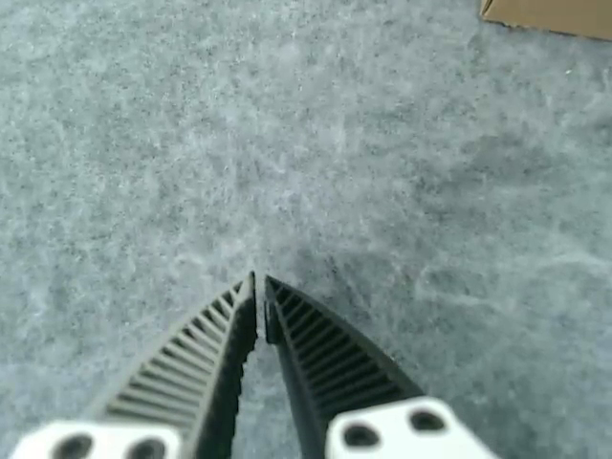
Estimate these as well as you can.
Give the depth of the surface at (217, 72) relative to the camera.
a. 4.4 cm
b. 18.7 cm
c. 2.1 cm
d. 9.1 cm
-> b
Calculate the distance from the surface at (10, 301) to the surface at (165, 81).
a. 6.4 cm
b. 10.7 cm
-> b
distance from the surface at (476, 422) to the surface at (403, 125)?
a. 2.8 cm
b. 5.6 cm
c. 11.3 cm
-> c
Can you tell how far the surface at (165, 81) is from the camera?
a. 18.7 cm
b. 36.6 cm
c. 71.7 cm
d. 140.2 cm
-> a
